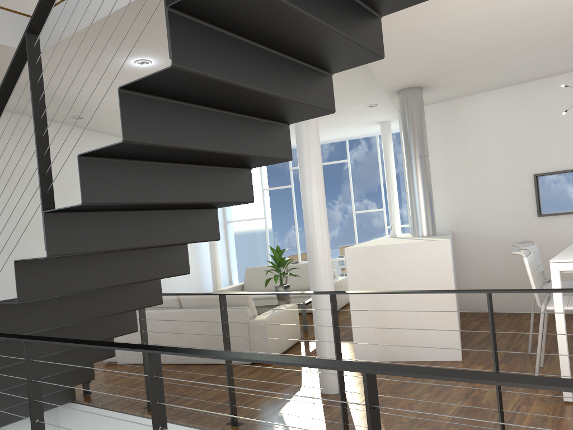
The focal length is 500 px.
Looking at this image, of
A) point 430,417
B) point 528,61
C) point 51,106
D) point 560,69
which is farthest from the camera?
point 51,106

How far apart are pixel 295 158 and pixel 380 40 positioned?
6.49m

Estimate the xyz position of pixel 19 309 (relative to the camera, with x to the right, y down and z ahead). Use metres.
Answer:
(-1.17, 0.36, 2.18)

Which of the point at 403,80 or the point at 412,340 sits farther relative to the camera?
the point at 403,80

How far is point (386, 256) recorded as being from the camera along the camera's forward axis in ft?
11.7

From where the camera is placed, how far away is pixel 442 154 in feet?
17.1

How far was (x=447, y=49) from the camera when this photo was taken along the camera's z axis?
357 centimetres

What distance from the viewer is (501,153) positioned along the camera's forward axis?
4876 mm

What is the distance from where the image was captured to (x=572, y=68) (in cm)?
439

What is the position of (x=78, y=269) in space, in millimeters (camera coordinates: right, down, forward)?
(-907, 181, 2158)

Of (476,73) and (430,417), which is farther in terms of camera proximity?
(476,73)

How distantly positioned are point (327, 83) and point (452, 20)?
1.45 m

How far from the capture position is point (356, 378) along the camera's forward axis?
129 inches

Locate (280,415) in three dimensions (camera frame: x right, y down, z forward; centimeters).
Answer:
(-3, 103, 273)

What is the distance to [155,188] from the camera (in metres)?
1.92

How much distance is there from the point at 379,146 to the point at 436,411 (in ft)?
19.3

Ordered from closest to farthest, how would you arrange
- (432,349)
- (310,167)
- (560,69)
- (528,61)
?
(310,167) < (432,349) < (528,61) < (560,69)

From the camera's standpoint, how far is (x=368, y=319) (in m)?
3.63

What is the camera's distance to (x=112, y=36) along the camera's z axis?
130 inches

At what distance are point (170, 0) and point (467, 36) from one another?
2578 millimetres

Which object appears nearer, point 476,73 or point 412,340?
point 412,340

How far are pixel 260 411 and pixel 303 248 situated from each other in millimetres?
5669

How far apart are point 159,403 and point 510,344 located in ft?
10.2
